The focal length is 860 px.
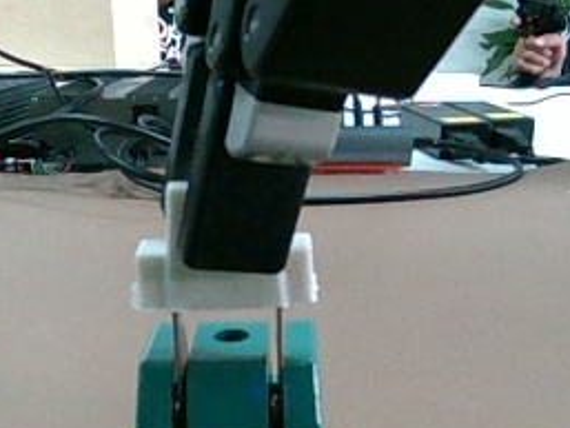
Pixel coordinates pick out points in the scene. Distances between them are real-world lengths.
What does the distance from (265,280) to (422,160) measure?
524mm

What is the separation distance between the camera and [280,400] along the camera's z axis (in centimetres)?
19.6

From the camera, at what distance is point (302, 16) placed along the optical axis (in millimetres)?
139

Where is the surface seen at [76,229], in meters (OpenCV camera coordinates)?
(-0.120, 0.010, 0.493)

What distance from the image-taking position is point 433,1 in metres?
0.139

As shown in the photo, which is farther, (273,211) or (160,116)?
(160,116)

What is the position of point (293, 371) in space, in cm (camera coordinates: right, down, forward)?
(0.2, 3.6, 19.4)

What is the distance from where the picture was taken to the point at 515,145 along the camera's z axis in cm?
71.9

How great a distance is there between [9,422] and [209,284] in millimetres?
112

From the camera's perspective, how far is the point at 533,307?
360 millimetres

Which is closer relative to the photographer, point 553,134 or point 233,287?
point 233,287

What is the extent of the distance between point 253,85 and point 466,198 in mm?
417

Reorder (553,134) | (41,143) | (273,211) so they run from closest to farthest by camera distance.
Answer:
(273,211)
(41,143)
(553,134)

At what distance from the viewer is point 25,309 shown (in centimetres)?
36.5

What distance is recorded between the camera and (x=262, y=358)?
191 mm

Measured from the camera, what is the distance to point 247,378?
0.189m

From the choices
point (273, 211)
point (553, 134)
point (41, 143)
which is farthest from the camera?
point (553, 134)

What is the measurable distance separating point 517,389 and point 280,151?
16.0 cm

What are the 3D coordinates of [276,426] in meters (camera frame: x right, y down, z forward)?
(-0.002, 0.049, 0.194)

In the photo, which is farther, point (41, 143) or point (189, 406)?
point (41, 143)

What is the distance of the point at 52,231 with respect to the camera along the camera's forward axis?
494mm

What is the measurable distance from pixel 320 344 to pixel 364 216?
0.197 m

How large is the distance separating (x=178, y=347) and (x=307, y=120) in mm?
68
